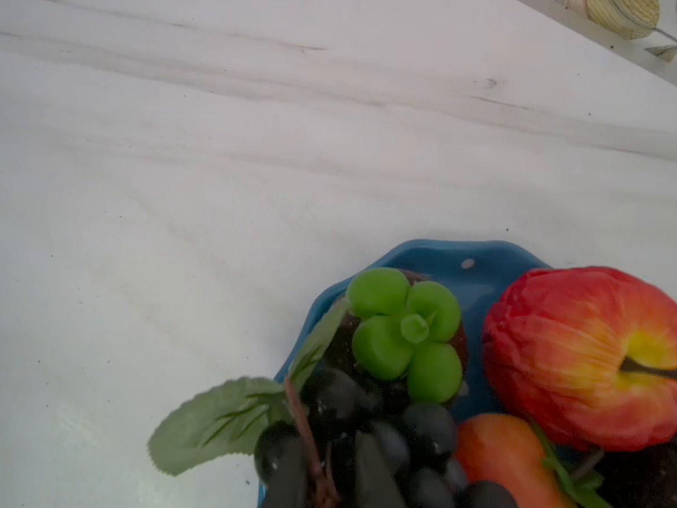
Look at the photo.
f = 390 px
What is the direct line distance between point (49, 179) and point (660, 311)?
1. 85 mm
2. 194 mm
3. 129 mm
4. 292 mm
Answer:
4
Tell me the distance from the viewpoint to point (660, 311).
1. 74 mm
2. 137 mm
Answer:
2
How far is point (78, 316) located from point (458, 144)?
1. 68 mm
2. 126 mm
3. 235 mm
4. 36 mm
Answer:
3
How much farther off is point (458, 144) than point (78, 316)?
1. 150 mm
2. 89 mm
3. 52 mm
4. 31 mm
Answer:
3
